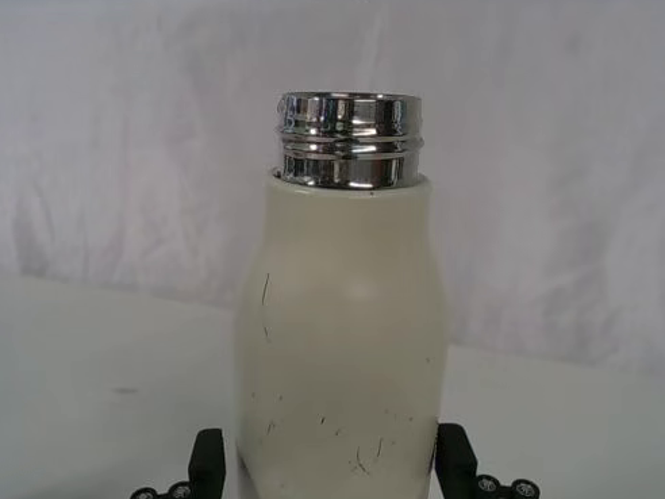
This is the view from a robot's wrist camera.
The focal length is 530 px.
Report the depth value at pixel [526, 252]. Give it in meters.
It's roughly 0.512 m from the lens.
Taking depth into account, what's the distance between pixel [526, 252] and pixel [130, 329], in meters?
~0.381 m
Let me know the depth of pixel [371, 3]. Give it in meters.
Pixel [371, 3] sits about 0.488 m away.
Pixel [506, 268] and pixel [226, 85]: distance, in meters?
0.331 m or so.
distance from camera to pixel [130, 329], in meters?
Estimated at 0.488 m.
